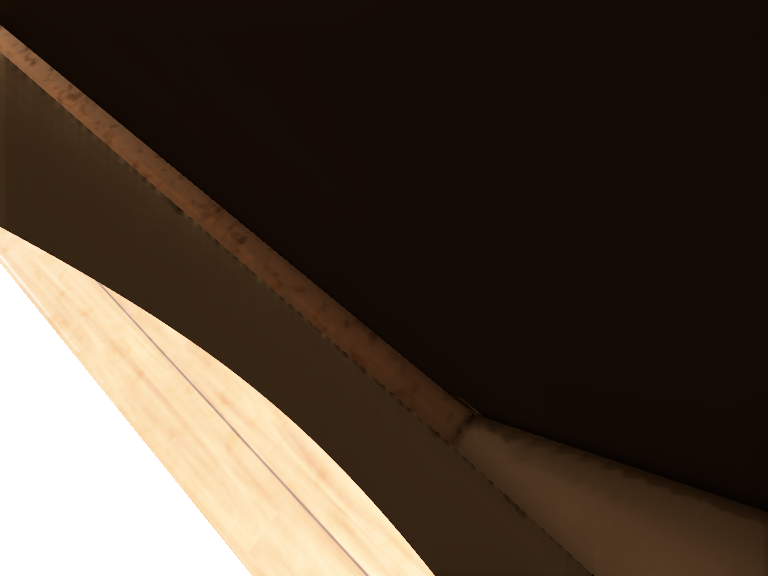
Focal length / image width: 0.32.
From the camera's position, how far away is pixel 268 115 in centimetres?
16.5

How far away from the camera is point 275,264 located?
0.73m

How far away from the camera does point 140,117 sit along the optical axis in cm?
51.2

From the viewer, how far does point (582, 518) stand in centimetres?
21.8

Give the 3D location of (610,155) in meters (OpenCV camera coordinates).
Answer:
(0.055, -0.032, 0.065)

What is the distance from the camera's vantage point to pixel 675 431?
135mm

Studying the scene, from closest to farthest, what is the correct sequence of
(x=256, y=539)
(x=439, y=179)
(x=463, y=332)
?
(x=439, y=179) < (x=463, y=332) < (x=256, y=539)

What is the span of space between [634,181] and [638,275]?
0.03 metres

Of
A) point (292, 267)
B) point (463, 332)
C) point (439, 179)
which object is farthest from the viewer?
point (292, 267)

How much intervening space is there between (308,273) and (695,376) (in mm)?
610

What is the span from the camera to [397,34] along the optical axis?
0.252 feet

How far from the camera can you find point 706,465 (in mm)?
140

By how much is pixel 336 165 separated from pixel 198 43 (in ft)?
0.34

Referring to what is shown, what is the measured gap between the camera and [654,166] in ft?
0.20

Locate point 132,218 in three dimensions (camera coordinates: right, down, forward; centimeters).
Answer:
(-3.5, -1.0, 3.8)

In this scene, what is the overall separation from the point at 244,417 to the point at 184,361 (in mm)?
205

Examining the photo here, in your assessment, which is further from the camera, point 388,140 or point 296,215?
point 296,215

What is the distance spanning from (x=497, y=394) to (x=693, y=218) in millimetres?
298

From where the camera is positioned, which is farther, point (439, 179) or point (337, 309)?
point (337, 309)

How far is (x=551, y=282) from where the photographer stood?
113mm

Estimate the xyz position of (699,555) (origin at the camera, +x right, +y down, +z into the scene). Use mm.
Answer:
(171, 145, 146)

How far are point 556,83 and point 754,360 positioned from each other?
0.328ft

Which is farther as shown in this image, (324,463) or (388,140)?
(324,463)
